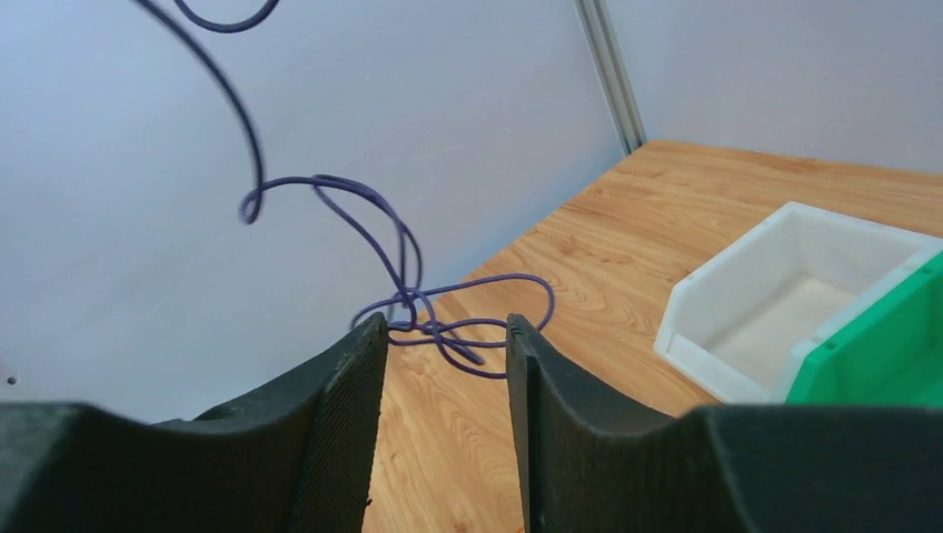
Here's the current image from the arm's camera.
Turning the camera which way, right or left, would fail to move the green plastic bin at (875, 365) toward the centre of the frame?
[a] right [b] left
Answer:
b
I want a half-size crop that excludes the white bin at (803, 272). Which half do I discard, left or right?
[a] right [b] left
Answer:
a
